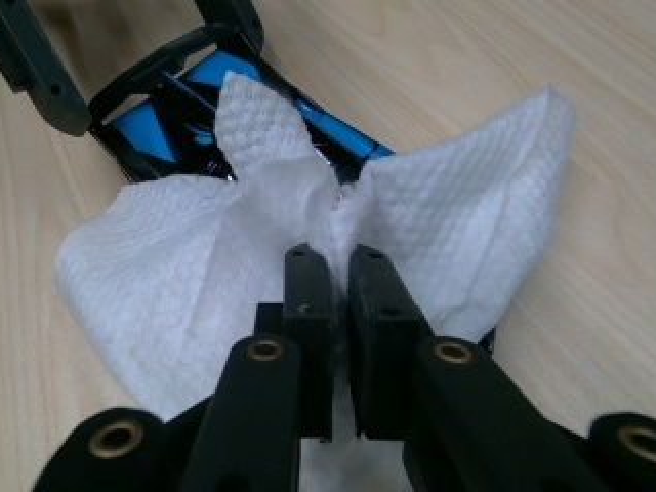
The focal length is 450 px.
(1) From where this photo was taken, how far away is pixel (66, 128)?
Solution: 5.3 inches.
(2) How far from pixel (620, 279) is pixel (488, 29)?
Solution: 4.9 inches.
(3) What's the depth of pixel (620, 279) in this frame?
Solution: 5.6 inches.
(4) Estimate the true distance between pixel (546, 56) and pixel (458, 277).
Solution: 5.3 inches.
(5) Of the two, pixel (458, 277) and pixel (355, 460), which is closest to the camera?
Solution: Pixel (355, 460).
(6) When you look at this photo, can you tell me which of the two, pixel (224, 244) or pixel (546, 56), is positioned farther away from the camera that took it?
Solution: Pixel (546, 56).
